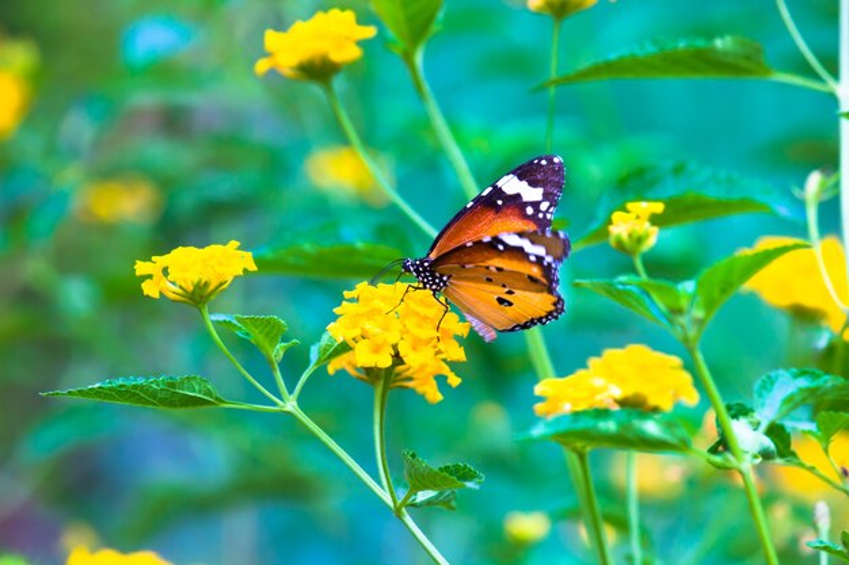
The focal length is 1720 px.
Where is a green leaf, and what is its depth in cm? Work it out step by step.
Position in the image: (677, 63)
Edges: (544, 84), (761, 54)
Size in pixels = √((761 − 544)² + (84 − 54)²) = 219 px
True size ≈ 5.4 cm
Distance from the camera = focal length × true size / size in pixels = 1720 × 5.4 / 219 = 42.4 cm
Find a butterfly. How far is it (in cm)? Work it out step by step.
Position in the image: (502, 252)
Edges: (467, 319), (552, 155)
Size in pixels = √((552 − 467)² + (319 − 155)²) = 185 px
True size ≈ 4.4 cm
Distance from the camera = focal length × true size / size in pixels = 1720 × 4.4 / 185 = 40.9 cm
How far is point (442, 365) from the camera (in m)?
0.365
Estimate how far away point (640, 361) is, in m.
0.376
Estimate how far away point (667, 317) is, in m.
0.350
